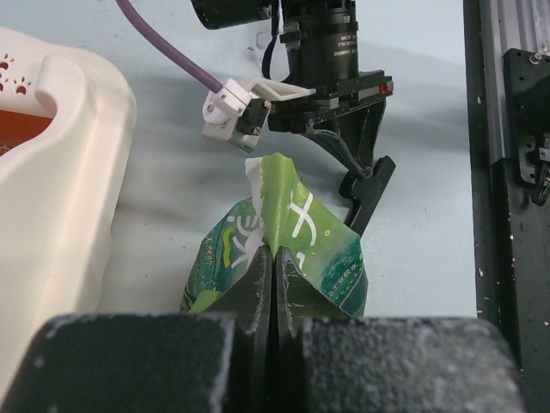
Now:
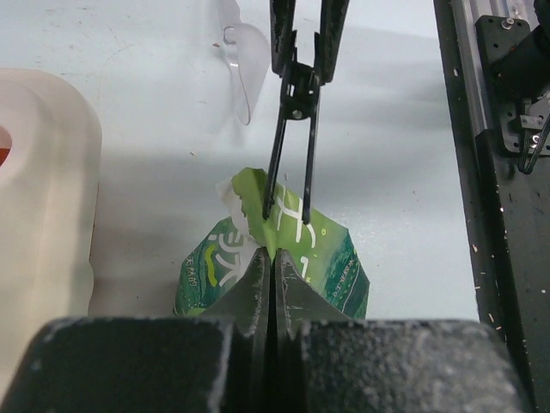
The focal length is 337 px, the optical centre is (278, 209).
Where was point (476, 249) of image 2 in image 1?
[482, 274]
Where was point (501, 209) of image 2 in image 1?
[511, 237]
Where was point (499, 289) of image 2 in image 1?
[501, 316]
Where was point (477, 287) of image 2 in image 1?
[479, 311]
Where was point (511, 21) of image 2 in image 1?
[539, 57]
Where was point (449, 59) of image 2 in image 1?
[473, 87]
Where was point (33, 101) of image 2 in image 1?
[81, 76]
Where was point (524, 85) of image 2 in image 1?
[546, 119]
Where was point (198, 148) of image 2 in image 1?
hidden
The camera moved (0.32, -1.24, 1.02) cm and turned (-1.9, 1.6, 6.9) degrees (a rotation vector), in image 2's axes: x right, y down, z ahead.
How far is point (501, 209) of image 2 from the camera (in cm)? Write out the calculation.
In image 1: (511, 237)
Lens distortion: small
With the camera's turn undone = (511, 237) rotated by (1.9, -1.6, -6.9) degrees = (498, 198)
Shift in y = 198 - 209 = -11 px
Pixels from centre = 198 - 209 = -11 px
Depth = (focal length · move down - pixels from centre · move ahead) / shift = (337 · (-1.24) - (-11) · 1.02) / (-11) = (-417.88 - (-11.22)) / (-11) = -406.66 / (-11) = 37.0 cm
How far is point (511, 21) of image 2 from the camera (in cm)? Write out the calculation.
In image 1: (539, 57)
Lens distortion: small
With the camera's turn undone = (539, 57) rotated by (1.9, -1.6, -6.9) degrees = (508, 17)
Shift in y = 17 - 21 = -4 px, too small to triangulate
Depth ≈ 42.9 cm
